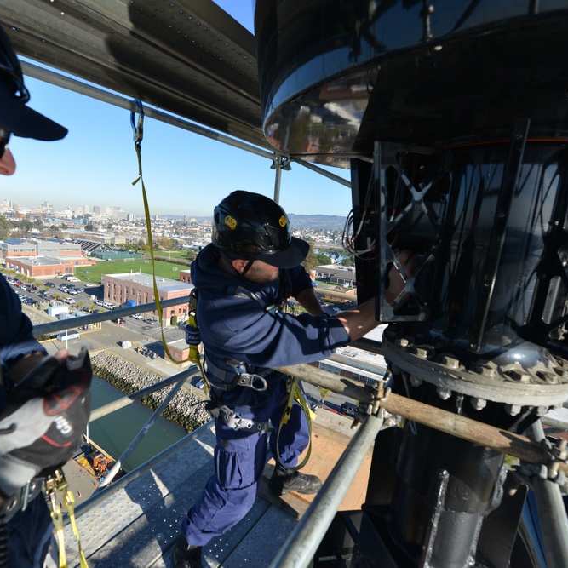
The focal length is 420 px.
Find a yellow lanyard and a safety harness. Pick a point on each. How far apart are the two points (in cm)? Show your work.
Yellow lanyard: at (288, 413), depth ≈ 193.6 cm
Safety harness: at (243, 372), depth ≈ 169.8 cm
Difference across the image ≈ 32.3 cm
Depth difference = 193.6 − 169.8 = 23.8 cm
Total distance = √(difference across the image² + depth difference²) = √(32.3² + 23.8²) = 40.1 cm
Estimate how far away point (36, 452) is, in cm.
92.6
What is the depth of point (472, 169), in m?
1.069
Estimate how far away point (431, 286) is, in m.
1.164
